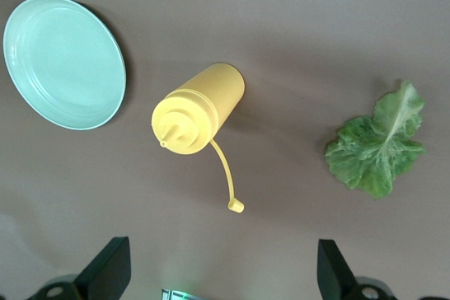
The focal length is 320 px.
<question>Relative to my gripper, is the lettuce leaf at (377, 148) on the left or the right?</question>
<answer>For the lettuce leaf at (377, 148), it's right.</answer>
<question>Estimate how much forward motion is left before the fingertips draw level with the lettuce leaf at (377, 148). Use metres.</question>
<answer>I'd say 0.27 meters.</answer>
